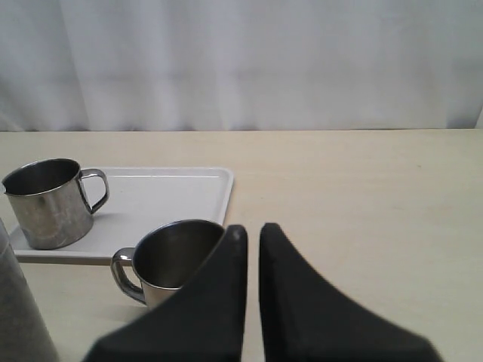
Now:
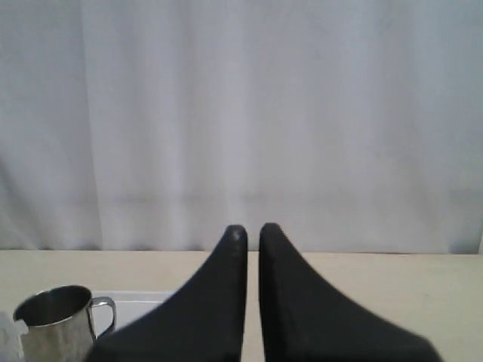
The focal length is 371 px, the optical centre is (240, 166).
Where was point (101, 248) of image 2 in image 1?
[88, 129]
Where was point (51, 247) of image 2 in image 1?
[37, 129]
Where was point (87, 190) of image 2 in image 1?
[65, 66]
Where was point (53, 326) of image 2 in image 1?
[44, 195]
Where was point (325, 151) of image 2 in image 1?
[326, 17]
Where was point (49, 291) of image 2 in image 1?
[35, 164]
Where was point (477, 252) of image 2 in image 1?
[474, 126]
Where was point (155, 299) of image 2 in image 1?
[148, 173]
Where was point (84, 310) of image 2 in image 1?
[73, 180]
